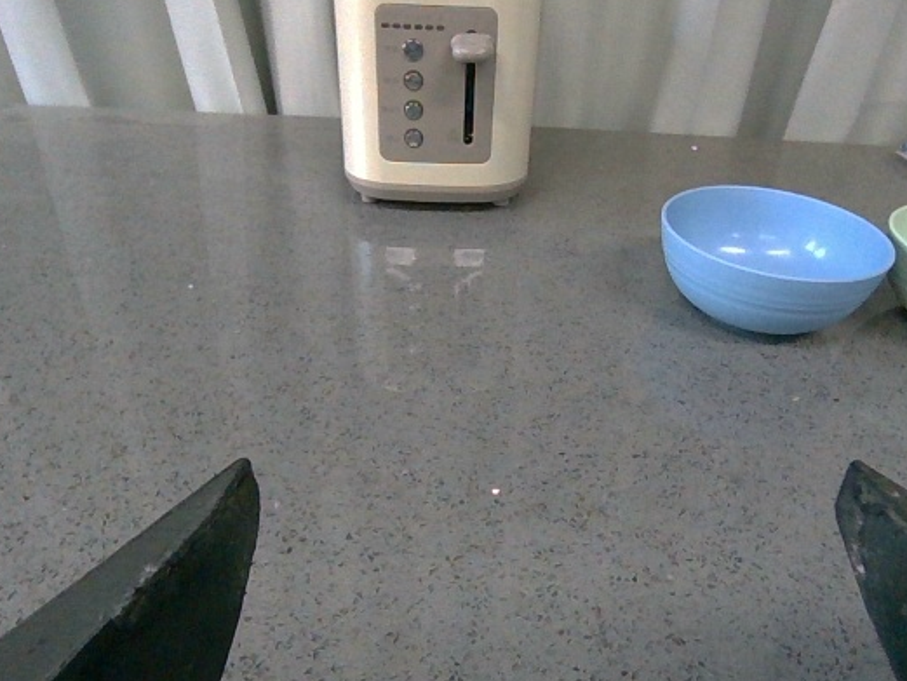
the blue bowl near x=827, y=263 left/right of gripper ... Right.
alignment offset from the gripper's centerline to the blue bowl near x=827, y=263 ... Right 21.8 centimeters and down 11.1 centimeters.
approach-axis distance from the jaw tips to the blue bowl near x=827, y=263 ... 33.3 centimeters.
